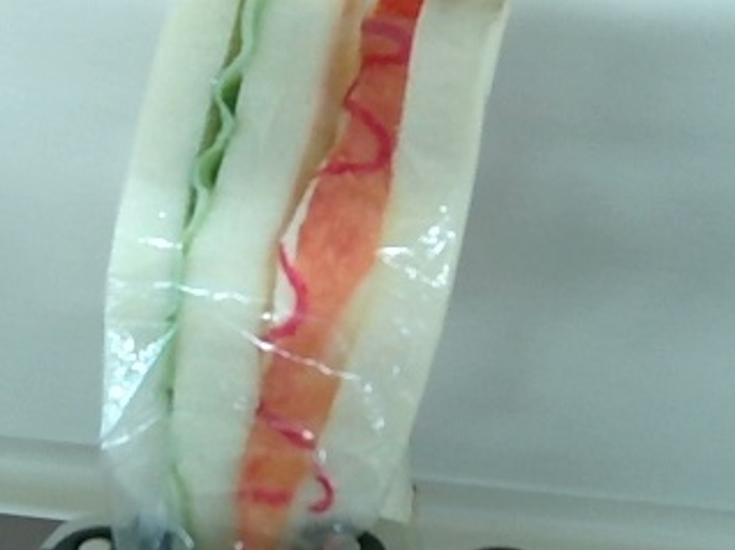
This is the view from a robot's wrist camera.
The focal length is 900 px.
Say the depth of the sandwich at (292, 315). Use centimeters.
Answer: 10
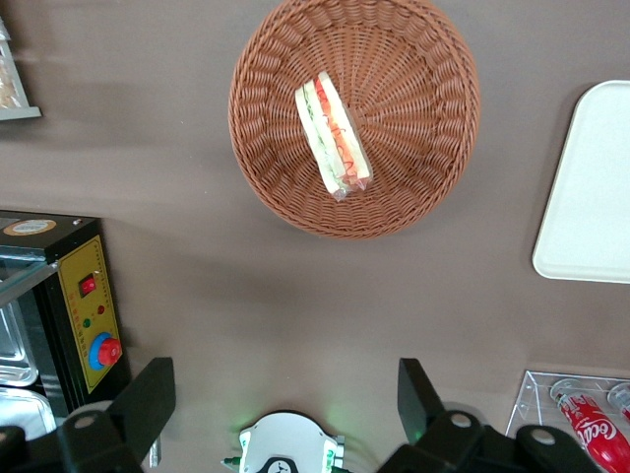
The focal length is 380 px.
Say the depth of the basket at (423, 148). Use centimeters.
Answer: 50
